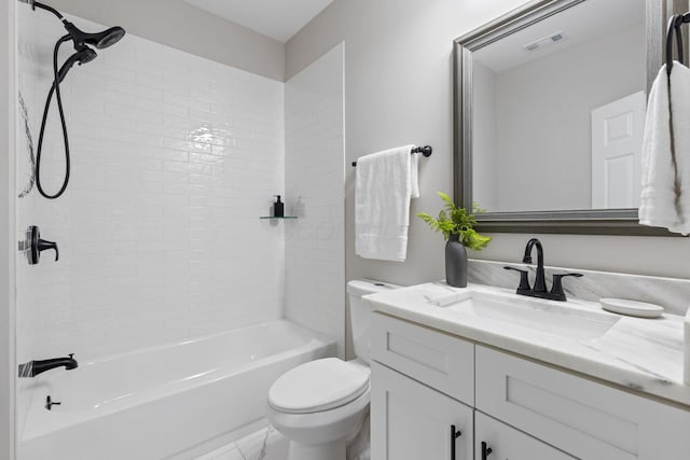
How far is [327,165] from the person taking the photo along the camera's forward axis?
214 centimetres

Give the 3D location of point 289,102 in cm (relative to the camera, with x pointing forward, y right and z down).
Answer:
(250, -45, -103)

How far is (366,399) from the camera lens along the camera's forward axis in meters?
1.38

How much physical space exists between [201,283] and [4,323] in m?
1.37

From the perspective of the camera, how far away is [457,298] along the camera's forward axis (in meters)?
1.12

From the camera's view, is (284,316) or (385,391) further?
(284,316)

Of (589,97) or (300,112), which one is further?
(300,112)

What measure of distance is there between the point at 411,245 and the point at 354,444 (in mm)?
1096

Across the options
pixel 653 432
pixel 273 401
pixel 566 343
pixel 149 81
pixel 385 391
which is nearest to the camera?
pixel 653 432

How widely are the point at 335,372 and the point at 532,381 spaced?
1006mm

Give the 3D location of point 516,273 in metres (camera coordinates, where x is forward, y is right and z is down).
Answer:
(1.16, 0.64, 0.16)

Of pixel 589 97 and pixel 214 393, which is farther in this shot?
pixel 214 393

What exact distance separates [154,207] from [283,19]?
1.61 metres

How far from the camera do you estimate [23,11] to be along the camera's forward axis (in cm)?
109

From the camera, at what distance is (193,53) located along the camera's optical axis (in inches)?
83.4

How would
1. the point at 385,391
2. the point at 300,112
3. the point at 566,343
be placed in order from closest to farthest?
the point at 566,343, the point at 385,391, the point at 300,112

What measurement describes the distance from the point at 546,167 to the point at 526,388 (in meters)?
0.80

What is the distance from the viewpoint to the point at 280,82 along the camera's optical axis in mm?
2553

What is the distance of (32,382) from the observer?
1.41 meters

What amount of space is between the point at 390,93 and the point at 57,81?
1.68 m

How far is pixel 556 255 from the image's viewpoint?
1080 millimetres

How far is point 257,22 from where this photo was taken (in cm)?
228

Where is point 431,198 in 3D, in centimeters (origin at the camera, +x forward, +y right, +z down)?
(150, 42, -15)
